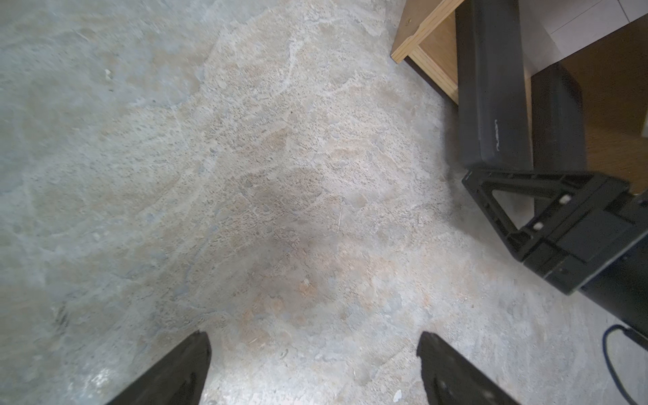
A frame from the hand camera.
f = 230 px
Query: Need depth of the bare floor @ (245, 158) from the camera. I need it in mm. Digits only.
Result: 145
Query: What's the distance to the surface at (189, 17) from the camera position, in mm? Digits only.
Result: 140
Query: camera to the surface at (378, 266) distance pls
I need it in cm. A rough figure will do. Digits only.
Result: 18
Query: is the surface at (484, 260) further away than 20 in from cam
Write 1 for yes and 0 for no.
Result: 0
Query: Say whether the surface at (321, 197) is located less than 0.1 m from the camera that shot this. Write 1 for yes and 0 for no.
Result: 0
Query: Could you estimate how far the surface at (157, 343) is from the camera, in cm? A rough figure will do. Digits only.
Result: 11
